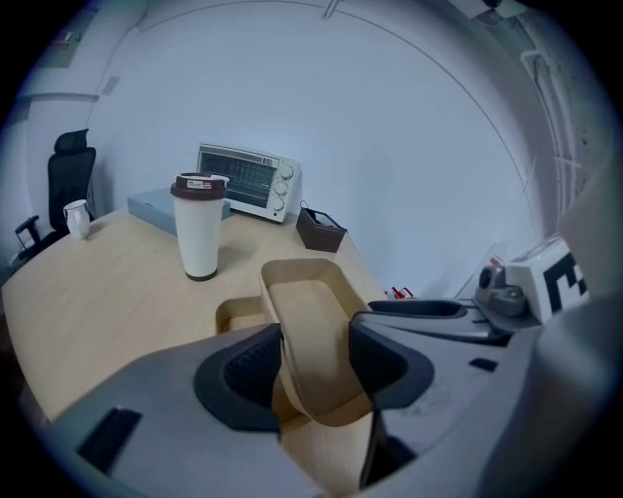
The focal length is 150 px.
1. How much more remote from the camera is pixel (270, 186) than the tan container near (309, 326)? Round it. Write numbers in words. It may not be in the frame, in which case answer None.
thirty-nine centimetres
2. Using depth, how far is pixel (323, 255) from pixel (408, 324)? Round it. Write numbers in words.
forty-one centimetres
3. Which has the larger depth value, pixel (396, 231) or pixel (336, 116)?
pixel (396, 231)
